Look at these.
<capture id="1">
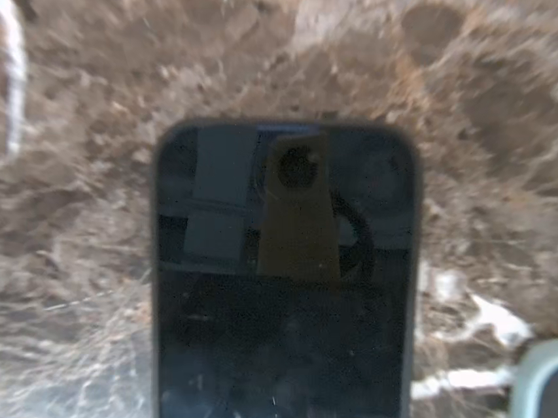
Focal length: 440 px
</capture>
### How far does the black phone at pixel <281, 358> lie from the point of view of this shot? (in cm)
approximately 12.8 cm

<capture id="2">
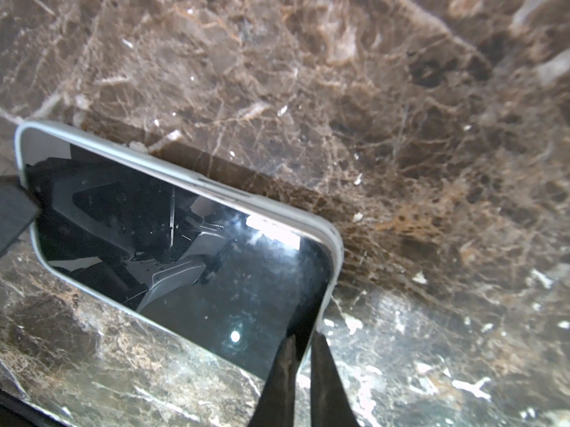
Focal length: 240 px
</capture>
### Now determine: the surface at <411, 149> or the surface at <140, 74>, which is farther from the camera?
the surface at <140, 74>

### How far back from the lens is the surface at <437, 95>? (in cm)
approximately 7.3 cm

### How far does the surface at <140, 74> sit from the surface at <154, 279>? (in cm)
approximately 8.1 cm

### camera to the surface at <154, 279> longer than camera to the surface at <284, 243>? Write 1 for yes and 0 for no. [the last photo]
1

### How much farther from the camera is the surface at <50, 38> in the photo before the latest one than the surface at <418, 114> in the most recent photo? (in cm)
5.2 cm

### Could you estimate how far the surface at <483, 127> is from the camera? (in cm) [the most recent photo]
approximately 7.1 cm

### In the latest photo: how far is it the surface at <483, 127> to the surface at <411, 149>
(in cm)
approximately 2.2 cm

